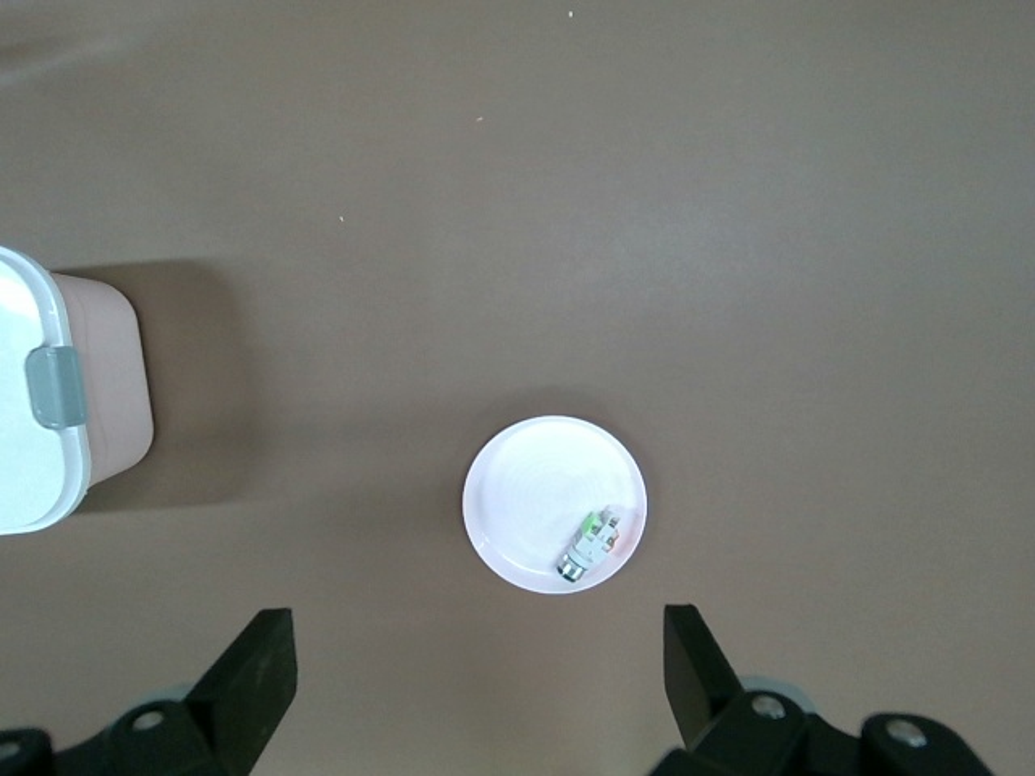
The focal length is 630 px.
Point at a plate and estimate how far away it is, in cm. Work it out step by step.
Pixel: (552, 469)
Edge pixels: (463, 505), (646, 505)
Apparent span = 646 - 463 = 183 px
Physical span ≈ 18.4 cm
Distance = focal length × physical span / apparent span = 630 × 18.4 / 183 = 63.3 cm
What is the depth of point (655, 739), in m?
0.670
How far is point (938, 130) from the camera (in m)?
0.581
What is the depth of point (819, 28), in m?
0.577
